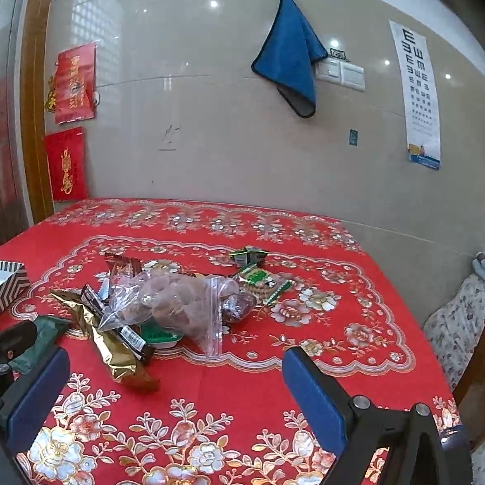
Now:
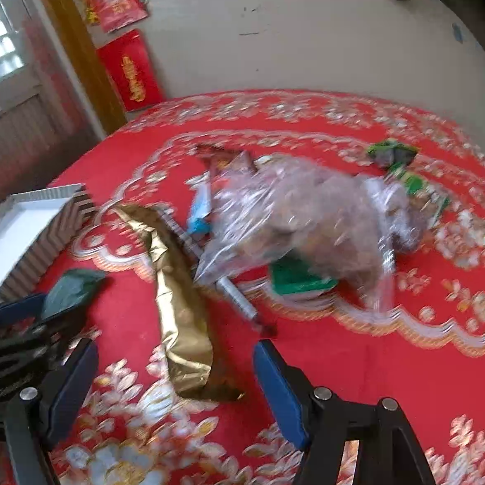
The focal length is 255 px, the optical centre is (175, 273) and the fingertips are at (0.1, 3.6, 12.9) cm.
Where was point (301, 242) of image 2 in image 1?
[156, 314]
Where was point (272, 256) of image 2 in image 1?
[140, 320]
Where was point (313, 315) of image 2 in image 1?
[169, 356]
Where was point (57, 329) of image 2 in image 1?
[9, 346]
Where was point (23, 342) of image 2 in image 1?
out of view
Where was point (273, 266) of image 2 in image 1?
[143, 327]
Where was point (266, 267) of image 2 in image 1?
[139, 327]
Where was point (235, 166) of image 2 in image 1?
[125, 270]
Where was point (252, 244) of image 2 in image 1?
[128, 313]
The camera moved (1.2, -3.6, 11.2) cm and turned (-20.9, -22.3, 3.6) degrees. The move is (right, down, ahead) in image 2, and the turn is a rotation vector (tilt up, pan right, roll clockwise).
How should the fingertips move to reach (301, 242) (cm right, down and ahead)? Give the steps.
In image 1: (156, 314)
Lens distortion: too large to triangulate
Estimated depth ≈ 11.4 cm
Right of the camera ≈ 6.2 cm
Down from the camera ≈ -1.5 cm
Offset = (right, down, depth) - fingertips = (6.2, -1.5, 11.4) - (0.1, 3.6, 12.9) = (6.1, -5.1, -1.5) cm
Between the fingers? no
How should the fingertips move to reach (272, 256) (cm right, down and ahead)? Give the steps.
In image 1: (140, 320)
Lens distortion: small
With the camera's turn undone = (140, 320) rotated by (20.9, 22.3, -3.6) degrees = (242, 224)
Parallax in y = 224 - 256 = -32 px
Pixels from centre = 224 - 273 = -49 px
Depth = (focal length * move down - pixels from centre * move ahead) / parallax = (255 * (-3.6) - (-49) * 11.2) / (-32) = (-918 - (-548.8)) / (-32) = -369.2 / (-32) = 11.5 cm
Right of the camera ≈ 4.6 cm
Down from the camera ≈ -0.8 cm
Offset = (right, down, depth) - fingertips = (4.6, -0.8, 11.5) - (0.1, 3.6, 12.9) = (4.5, -4.4, -1.4) cm
Between the fingers? no
